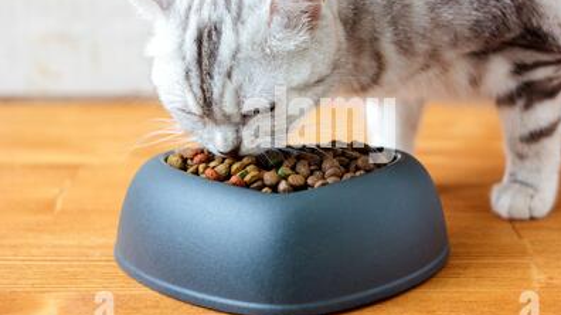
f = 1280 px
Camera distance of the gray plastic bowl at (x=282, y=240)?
The camera is 62.6 cm from the gray plastic bowl at (x=282, y=240).
